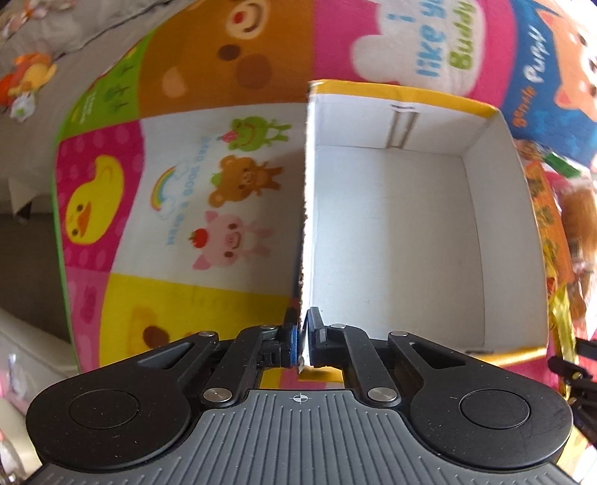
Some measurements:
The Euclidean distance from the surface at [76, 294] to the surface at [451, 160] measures 17.1 inches.
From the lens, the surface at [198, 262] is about 9.0 inches away.
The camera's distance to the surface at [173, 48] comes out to 8.5 inches.
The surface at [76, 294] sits 10.2 inches from the camera.
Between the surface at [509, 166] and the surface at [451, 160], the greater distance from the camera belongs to the surface at [451, 160].
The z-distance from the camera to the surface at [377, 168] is 8.4 inches.
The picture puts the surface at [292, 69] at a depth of 8.7 inches.
